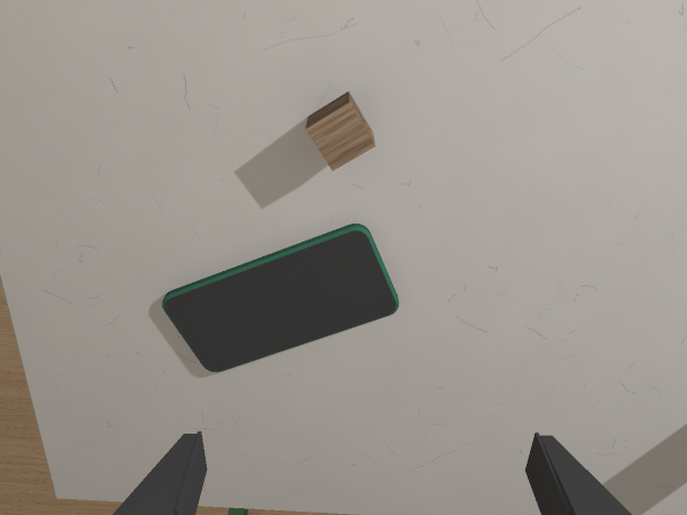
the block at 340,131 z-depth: 27.7 centimeters
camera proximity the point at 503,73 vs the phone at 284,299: The point at 503,73
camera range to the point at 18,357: 149.1 centimeters
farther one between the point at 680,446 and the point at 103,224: The point at 680,446
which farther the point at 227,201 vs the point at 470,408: The point at 470,408
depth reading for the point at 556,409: 41.1 centimeters
